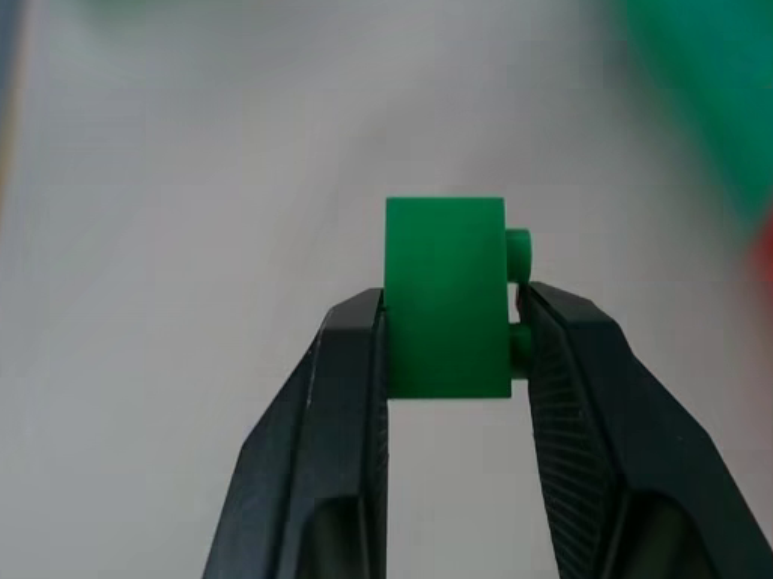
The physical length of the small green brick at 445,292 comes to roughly 31 millimeters.
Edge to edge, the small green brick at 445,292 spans 19 millimeters.
